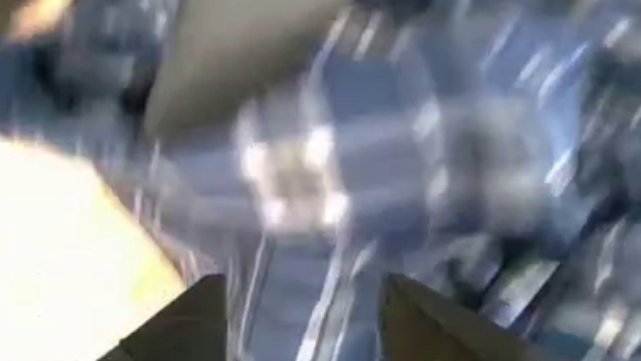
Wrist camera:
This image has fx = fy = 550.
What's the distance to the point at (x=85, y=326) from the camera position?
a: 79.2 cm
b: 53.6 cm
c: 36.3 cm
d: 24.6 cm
c
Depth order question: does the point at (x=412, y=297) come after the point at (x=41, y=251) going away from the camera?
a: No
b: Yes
a
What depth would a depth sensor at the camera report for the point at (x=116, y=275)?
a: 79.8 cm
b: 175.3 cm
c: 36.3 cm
c
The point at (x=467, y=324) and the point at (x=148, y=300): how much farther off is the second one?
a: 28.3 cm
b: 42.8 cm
a
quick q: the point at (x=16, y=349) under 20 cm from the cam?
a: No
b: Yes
a
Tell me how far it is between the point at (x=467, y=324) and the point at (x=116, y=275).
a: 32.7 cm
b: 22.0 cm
a
